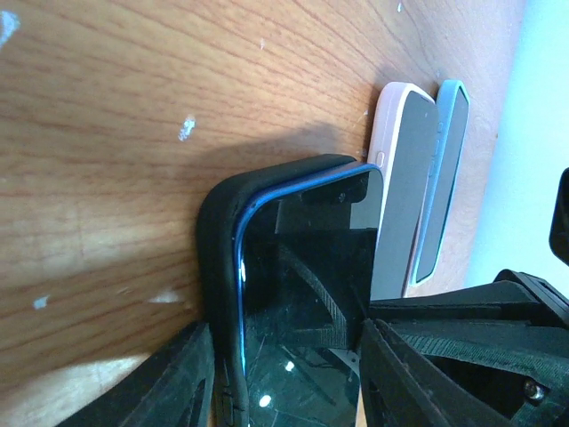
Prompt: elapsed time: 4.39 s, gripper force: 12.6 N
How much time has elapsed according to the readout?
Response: The elapsed time is 4.39 s.

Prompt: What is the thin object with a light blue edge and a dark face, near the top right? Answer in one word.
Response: Phone

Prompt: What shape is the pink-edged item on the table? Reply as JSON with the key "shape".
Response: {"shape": "rounded rectangle"}

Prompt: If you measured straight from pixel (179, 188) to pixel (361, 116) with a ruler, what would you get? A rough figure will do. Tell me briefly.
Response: About 10 cm apart.

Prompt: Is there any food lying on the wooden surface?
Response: No, there isn't.

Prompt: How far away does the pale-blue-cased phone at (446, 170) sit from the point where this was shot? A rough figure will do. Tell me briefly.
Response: The camera is 26 cm from the pale-blue-cased phone at (446, 170).

